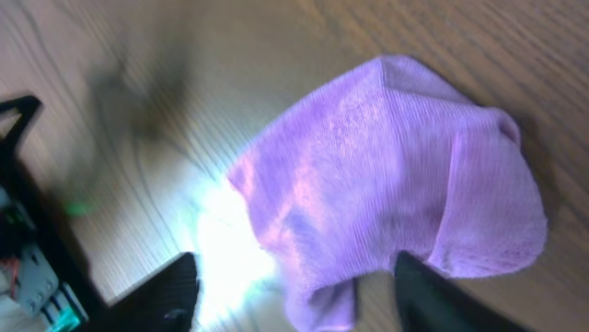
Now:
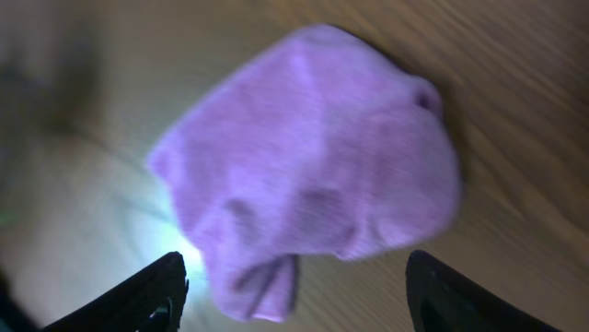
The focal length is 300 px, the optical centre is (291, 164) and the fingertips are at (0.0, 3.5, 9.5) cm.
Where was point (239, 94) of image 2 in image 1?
[315, 113]
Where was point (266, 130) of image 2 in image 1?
[340, 149]
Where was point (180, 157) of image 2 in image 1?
[255, 171]
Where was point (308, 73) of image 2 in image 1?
[387, 100]
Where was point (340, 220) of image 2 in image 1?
[415, 247]
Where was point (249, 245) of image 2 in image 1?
[314, 266]
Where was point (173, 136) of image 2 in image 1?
[250, 151]
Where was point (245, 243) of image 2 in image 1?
[309, 263]
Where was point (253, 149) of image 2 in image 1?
[325, 167]
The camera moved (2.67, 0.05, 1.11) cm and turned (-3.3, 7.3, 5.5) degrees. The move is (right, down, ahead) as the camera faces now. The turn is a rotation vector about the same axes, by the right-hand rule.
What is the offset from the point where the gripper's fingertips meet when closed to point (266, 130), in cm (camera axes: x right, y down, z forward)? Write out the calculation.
Same point in image 1: (340, 149)
Lens distortion: small
With the camera's turn undone = (340, 149) rotated by (3.3, -7.3, -5.5) degrees = (299, 129)
Disparity in x = 299 - 266 = 33 px
Pixels from centre = 299 - 291 = 8 px
Depth = (focal length * move right - pixels from centre * move ahead) / disparity = (300 * 2.67 - 8 * 1.11) / 33 = (801 - 8.88) / 33 = 792.12 / 33 = 24.0 cm
Right of the camera = (x - centre x) * depth / focal length = (266 - 291) * 24.0 / 300 = -2.0 cm
Down from the camera = (y - centre y) * depth / focal length = (130 - 164) * 24.0 / 300 = -2.7 cm
From the fingertips = (right, down, depth) - fingertips = (-2.0, -2.7, 24.0) - (0.0, 3.5, 9.5) = (-2.0, -6.2, 14.5) cm
Between the fingers? no
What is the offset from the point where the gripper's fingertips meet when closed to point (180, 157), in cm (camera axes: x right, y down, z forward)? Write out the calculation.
Same point in image 1: (255, 171)
Lens distortion: small
With the camera's turn undone = (255, 171) rotated by (3.3, -7.3, -5.5) degrees = (215, 159)
Disparity in x = 215 - 180 = 35 px
Pixels from centre = 215 - 291 = -76 px
Depth = (focal length * move right - pixels from centre * move ahead) / disparity = (300 * 2.67 - (-76) * 1.11) / 35 = (801 - (-84.36)) / 35 = 885.36 / 35 = 25.3 cm
Right of the camera = (x - centre x) * depth / focal length = (180 - 291) * 25.3 / 300 = -9.4 cm
Down from the camera = (y - centre y) * depth / focal length = (157 - 164) * 25.3 / 300 = -0.6 cm
From the fingertips = (right, down, depth) - fingertips = (-9.4, -0.6, 25.3) - (0.0, 3.5, 9.5) = (-9.4, -4.1, 15.8) cm
Between the fingers? no
